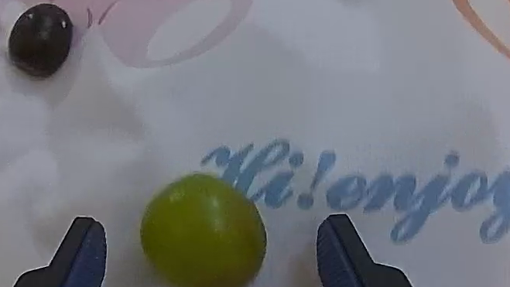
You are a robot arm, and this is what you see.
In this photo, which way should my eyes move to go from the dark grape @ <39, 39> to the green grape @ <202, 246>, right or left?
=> right
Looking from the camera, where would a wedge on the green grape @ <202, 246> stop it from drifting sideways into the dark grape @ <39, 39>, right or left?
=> left
